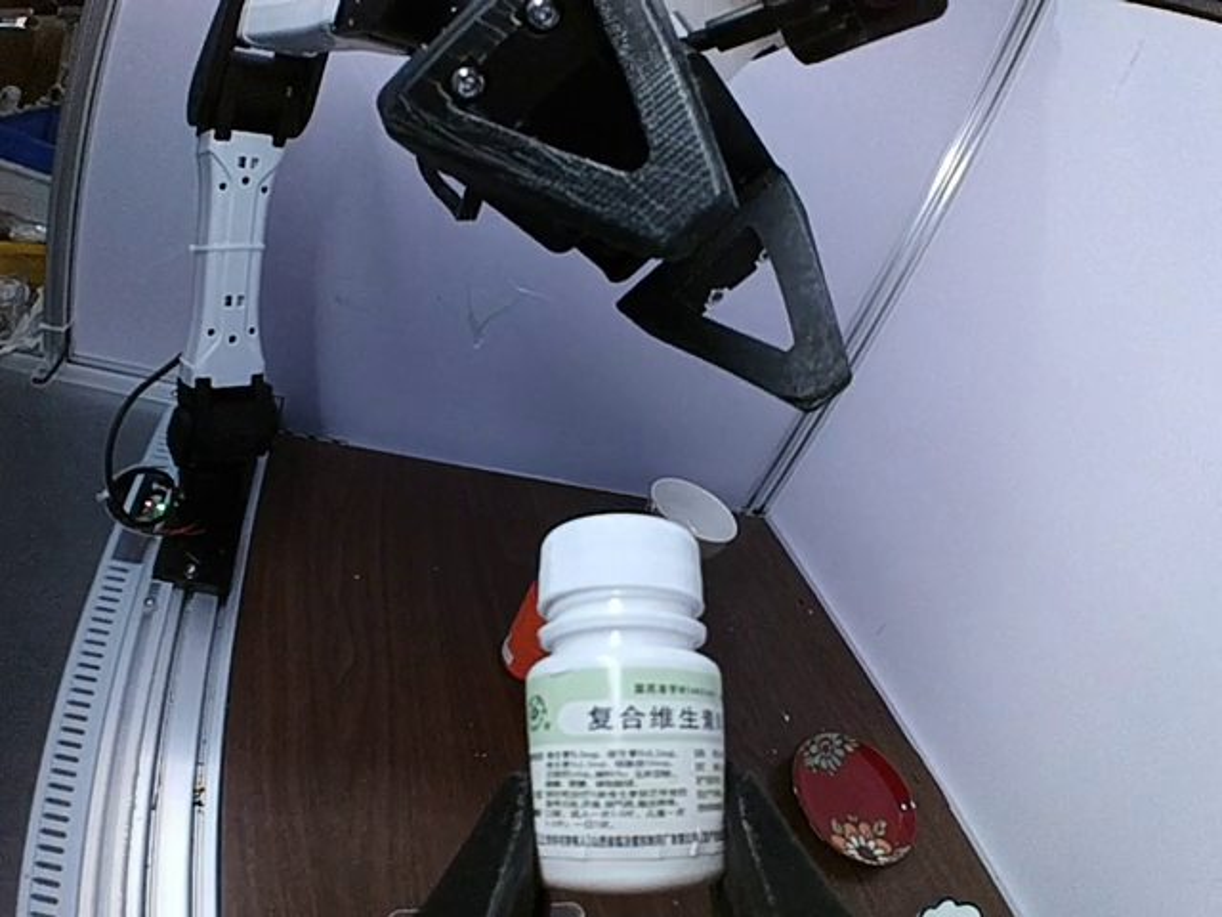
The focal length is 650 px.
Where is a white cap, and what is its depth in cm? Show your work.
Location: (617, 549)
Edge pixels: (542, 567), (700, 563)
Apparent size = sqrt((700 - 542)^2 + (567 - 563)^2) = 158 px
Physical size: about 2.4 cm
Distance from the camera = focal length * physical size / apparent size = 650 * 2.4 / 158 = 9.9 cm
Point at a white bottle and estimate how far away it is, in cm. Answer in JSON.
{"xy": [625, 726], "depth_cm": 7.6}
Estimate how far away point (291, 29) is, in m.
0.294
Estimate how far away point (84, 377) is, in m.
0.554
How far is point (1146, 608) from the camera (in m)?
0.486
